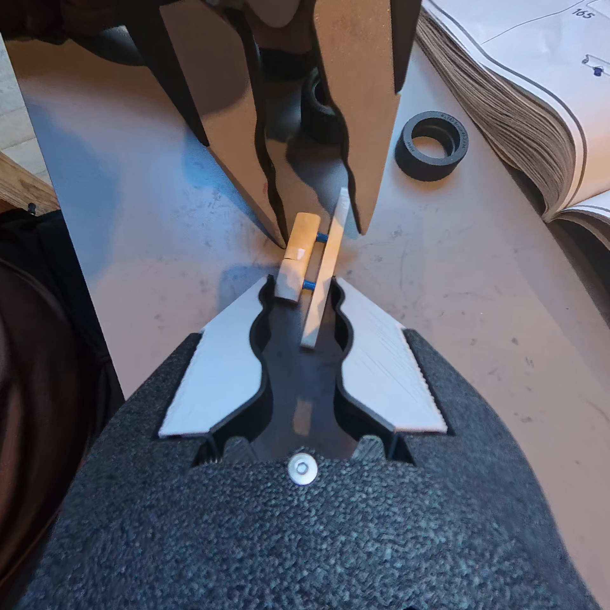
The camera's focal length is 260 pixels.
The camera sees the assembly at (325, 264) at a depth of 0.152 meters.
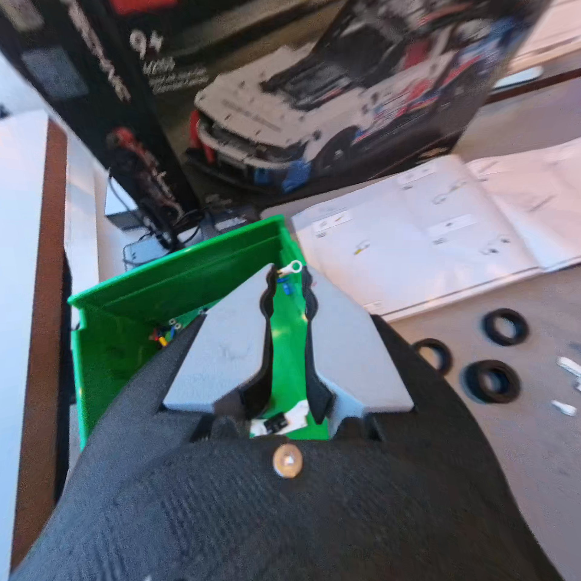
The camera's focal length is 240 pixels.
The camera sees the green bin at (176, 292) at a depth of 0.272 meters.
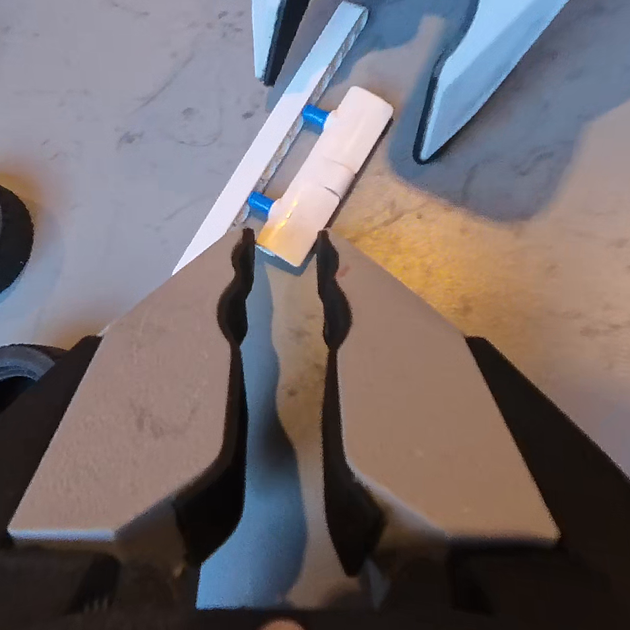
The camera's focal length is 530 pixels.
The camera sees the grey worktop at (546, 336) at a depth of 0.141 meters.
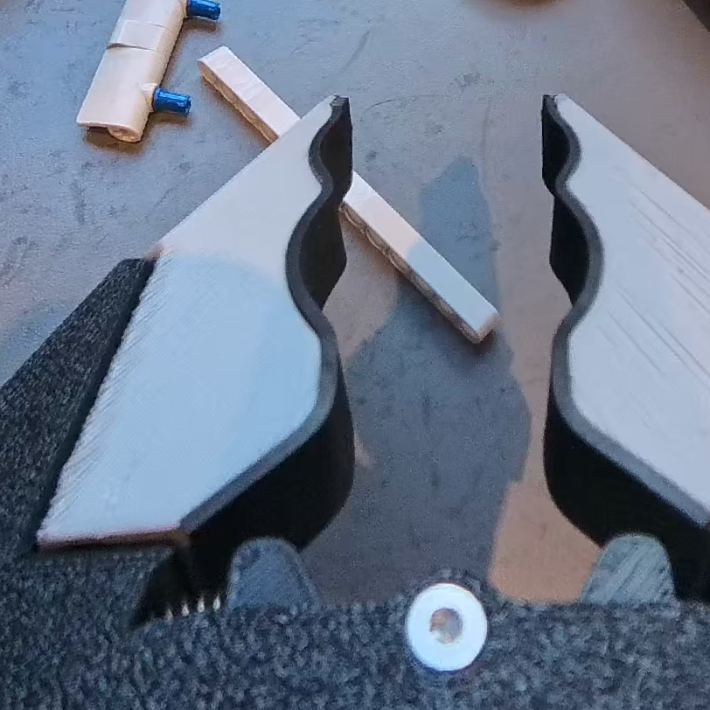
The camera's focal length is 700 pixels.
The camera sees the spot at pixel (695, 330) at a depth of 0.079 meters.
